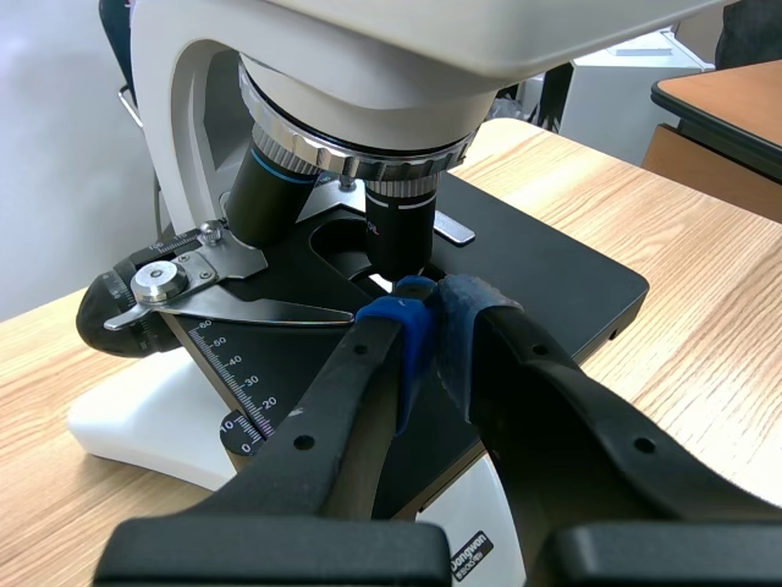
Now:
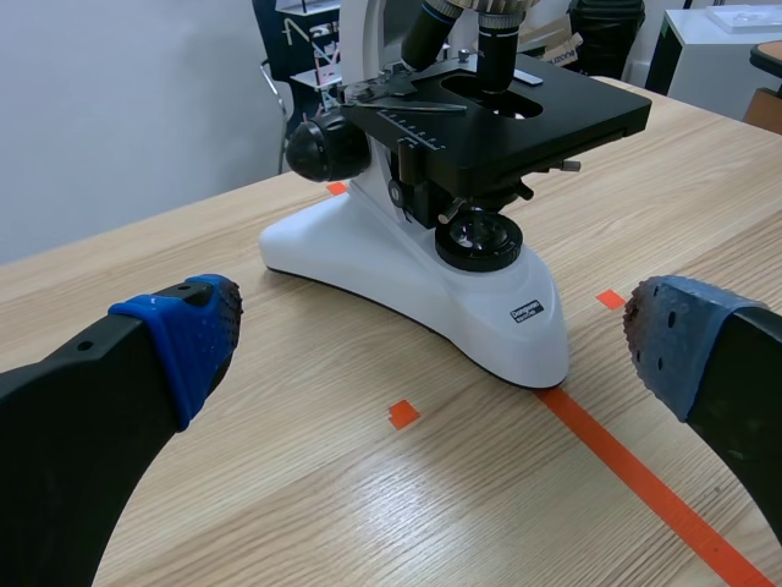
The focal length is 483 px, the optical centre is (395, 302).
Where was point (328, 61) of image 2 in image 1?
hidden
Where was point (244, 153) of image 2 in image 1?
[112, 191]
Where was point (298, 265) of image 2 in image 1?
[130, 458]
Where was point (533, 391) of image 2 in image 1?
out of view
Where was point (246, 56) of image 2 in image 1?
[102, 80]
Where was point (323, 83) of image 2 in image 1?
hidden
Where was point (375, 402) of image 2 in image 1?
out of view
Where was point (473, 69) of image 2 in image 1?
[363, 208]
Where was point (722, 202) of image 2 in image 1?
[665, 288]
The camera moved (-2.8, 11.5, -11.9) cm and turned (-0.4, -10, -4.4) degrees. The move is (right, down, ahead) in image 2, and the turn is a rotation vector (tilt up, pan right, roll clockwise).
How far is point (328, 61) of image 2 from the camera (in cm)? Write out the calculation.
Same point in image 1: hidden, so can't triangulate
Depth by eye ~ 125.4 cm
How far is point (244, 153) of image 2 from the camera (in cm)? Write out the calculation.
Same point in image 1: (112, 191)
Lens distortion: small
With the camera's turn undone = (112, 191) rotated by (0.4, 10, 4.4) degrees = (224, 180)
Shift in y = 180 - 153 = 27 px
Pixels from centre = 180 - 302 = -122 px
Depth = (focal length * move down - pixels from centre * move ahead) / shift = (483 * 11.5 - (-122) * (-11.9)) / 27 = (5554.5 - 1451.8) / 27 = 4102.7 / 27 = 152.0 cm
